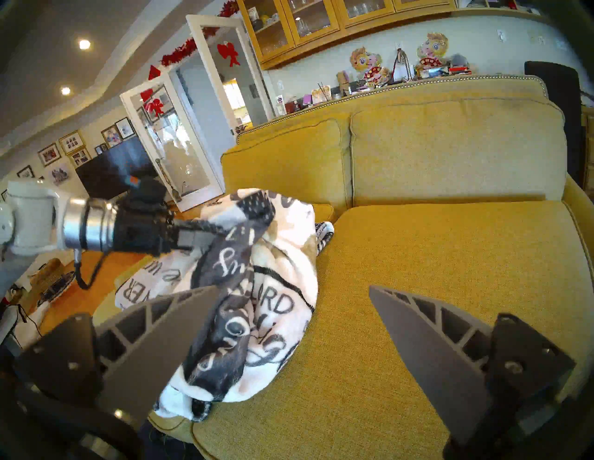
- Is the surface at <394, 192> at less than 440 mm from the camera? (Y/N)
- N
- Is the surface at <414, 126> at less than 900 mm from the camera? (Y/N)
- Y
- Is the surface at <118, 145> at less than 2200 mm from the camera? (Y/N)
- N
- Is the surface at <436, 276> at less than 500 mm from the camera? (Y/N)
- Y
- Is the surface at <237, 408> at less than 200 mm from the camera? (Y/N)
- N
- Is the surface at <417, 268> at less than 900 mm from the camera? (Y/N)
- Y
